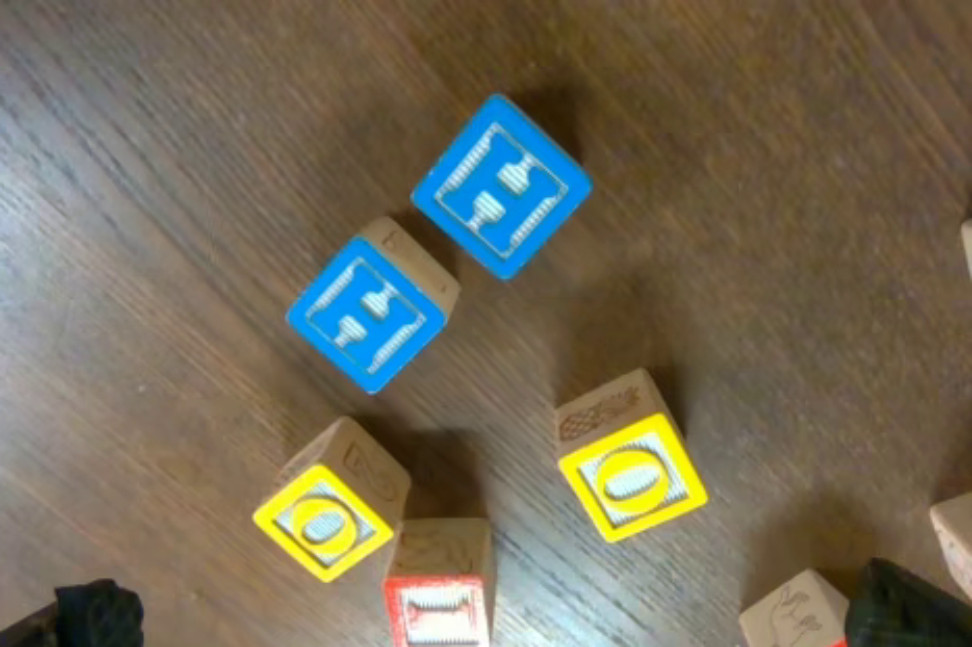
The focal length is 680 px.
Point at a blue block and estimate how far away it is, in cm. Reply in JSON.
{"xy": [363, 315], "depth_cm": 16.6}
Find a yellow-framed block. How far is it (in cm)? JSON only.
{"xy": [650, 510], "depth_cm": 18.0}
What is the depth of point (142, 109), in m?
0.183
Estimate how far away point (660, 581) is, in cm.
22.6
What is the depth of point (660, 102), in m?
0.170
